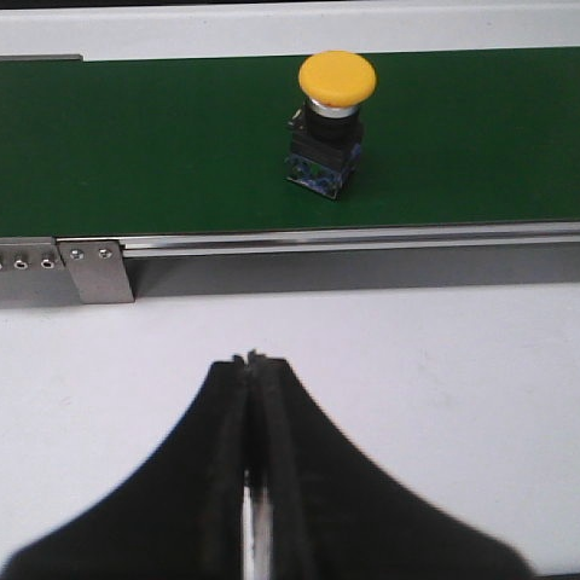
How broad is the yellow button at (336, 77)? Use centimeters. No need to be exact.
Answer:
roughly 4 centimeters
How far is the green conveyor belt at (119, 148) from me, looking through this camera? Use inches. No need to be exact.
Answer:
roughly 14 inches
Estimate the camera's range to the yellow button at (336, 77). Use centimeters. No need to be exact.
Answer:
roughly 30 centimeters
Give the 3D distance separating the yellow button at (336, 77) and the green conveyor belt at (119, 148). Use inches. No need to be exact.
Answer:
roughly 6 inches
